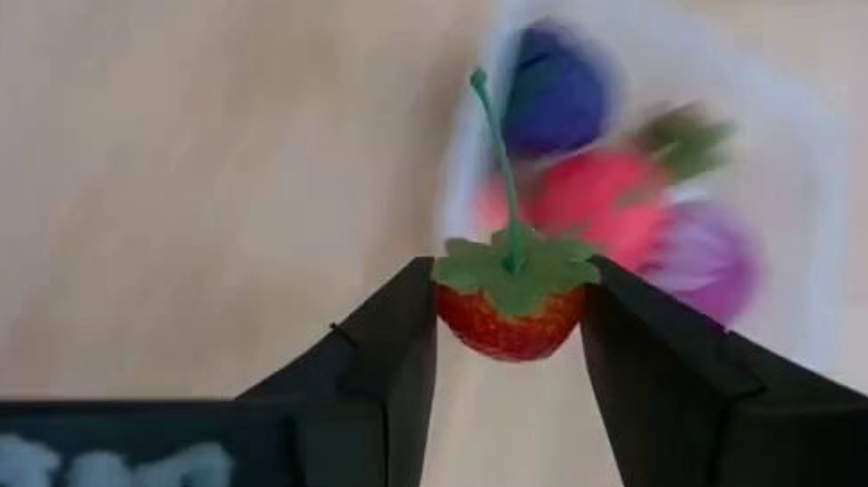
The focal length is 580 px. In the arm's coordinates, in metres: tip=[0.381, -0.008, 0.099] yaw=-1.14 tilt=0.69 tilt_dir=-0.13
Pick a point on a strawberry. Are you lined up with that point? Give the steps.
Strawberry: pixel (508, 305)
Where the gripper would land if it went straight down: (506, 280)
Offset right in the image ≈ -0.009 m
Offset up in the image ≈ -0.005 m
Image right, in the arm's axes = (cos(yaw), sin(yaw)) = (cos(-1.14), sin(-1.14)) = (0.418, -0.909)
Image up, in the arm's axes = (-sin(yaw), cos(yaw)) = (0.909, 0.418)
Move = offset right × image right + offset up × image up = -0.009 × (0.418, -0.909) + (-0.005) × (0.909, 0.418) = (-0.008, 0.006) m
New position = tip + move = (0.381, -0.008) + (-0.008, 0.006) = (0.373, -0.002) m
Length of the move = √((-0.008)² + 0.006²) = 0.010 m
Lined up (within 0.02 m)? 0.010 < 0.02, so yes
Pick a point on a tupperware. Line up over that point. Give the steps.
Tupperware: pixel (806, 241)
Where the gripper would land if it went straight down: (506, 280)
Offset right in the image ≈ 0.249 m
Offset up in the image ≈ 0.030 m
Image right, in the arm's axes = (cos(yaw), sin(yaw)) = (cos(-1.14), sin(-1.14)) = (0.418, -0.909)
Image up, in the arm's axes = (-sin(yaw), cos(yaw)) = (0.909, 0.418)
Move = offset right × image right + offset up × image up = 0.249 × (0.418, -0.909) + 0.030 × (0.909, 0.418) = (0.131, -0.214) m
New position = tip + move = (0.381, -0.008) + (0.131, -0.214) = (0.512, -0.222) m
Length of the move = √(0.131² + (-0.214)²) = 0.251 m
Lined up before the move (within 0.02 m)? 0.251 ≥ 0.02, so no
